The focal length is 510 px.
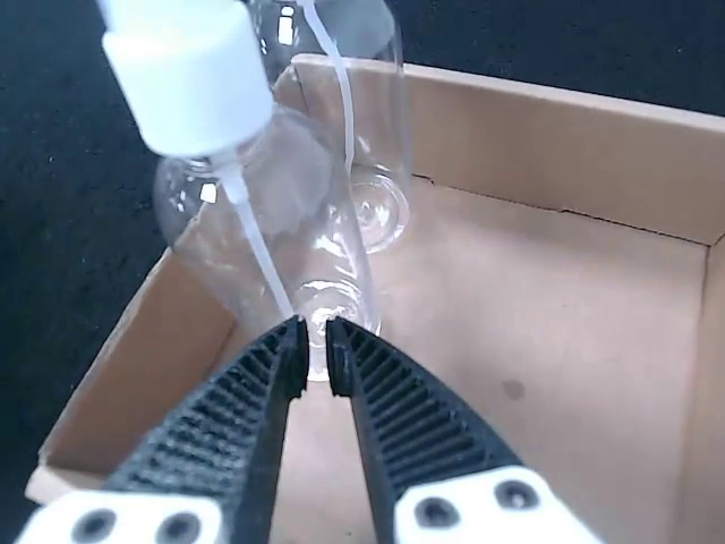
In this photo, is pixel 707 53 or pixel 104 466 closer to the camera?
pixel 104 466

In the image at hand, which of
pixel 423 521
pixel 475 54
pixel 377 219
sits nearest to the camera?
pixel 423 521

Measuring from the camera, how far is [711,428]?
136 mm

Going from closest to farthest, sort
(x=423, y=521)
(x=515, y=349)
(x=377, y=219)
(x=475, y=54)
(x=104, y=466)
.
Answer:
(x=423, y=521) < (x=104, y=466) < (x=515, y=349) < (x=377, y=219) < (x=475, y=54)

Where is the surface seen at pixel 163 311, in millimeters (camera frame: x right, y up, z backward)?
(-53, -13, -142)

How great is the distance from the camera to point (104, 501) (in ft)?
0.24

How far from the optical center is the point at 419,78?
6.28 inches

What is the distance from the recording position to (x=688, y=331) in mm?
160

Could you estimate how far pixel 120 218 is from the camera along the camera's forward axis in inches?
8.75

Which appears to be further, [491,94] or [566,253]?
[566,253]

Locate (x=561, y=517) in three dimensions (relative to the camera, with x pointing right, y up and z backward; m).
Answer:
(0.029, -0.035, -0.073)

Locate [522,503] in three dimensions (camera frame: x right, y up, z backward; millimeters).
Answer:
(25, -36, -77)

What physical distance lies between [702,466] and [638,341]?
1.56 inches

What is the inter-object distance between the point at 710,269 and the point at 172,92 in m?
0.17

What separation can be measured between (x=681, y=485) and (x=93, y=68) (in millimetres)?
314

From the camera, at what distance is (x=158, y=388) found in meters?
0.15

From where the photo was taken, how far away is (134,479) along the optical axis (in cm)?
8.1

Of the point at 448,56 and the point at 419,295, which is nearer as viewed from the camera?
the point at 419,295

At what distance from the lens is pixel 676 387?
15.4cm

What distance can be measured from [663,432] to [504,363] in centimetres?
4.7

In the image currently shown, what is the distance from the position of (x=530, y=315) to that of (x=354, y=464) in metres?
0.07

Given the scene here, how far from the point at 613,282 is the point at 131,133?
0.715 ft

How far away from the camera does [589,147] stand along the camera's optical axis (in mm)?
156
